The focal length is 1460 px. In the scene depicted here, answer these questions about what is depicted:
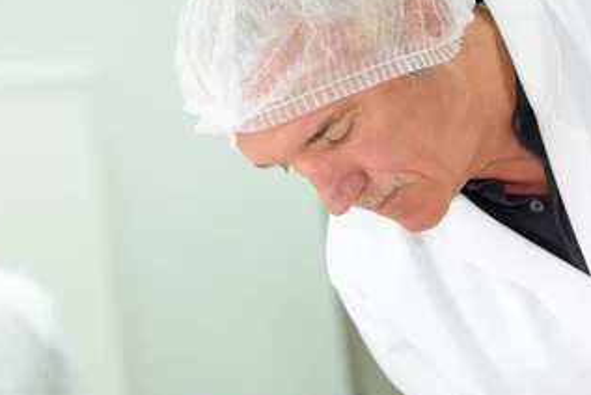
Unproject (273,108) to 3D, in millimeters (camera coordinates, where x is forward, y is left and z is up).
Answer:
(1421, 22, 86)

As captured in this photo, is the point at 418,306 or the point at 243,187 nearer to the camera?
the point at 418,306

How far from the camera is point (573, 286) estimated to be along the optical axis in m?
1.53

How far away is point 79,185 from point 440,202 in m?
2.50

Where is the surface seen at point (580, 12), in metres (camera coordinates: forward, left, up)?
(1.61, -0.31, 0.20)

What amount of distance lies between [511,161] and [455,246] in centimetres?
12

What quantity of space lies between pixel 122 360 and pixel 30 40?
91cm

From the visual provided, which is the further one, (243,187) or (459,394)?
(243,187)

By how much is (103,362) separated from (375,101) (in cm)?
264

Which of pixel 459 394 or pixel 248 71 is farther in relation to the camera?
pixel 459 394

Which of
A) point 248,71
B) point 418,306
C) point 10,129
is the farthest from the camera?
point 10,129

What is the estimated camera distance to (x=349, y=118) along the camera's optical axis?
1.44 meters

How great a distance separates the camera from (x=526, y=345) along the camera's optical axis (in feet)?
5.26

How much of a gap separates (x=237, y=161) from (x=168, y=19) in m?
0.44

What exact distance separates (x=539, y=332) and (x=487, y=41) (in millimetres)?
320

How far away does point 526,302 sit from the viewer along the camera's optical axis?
1.59 metres

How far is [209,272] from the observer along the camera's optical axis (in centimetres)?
413

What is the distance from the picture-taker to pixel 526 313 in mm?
1590

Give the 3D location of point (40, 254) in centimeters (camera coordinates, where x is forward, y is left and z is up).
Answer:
(385, 68, -15)

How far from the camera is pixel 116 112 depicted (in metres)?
4.05

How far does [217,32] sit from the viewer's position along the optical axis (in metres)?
1.46

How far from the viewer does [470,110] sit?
1.51 m

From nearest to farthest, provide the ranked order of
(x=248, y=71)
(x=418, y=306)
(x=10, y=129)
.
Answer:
(x=248, y=71) → (x=418, y=306) → (x=10, y=129)
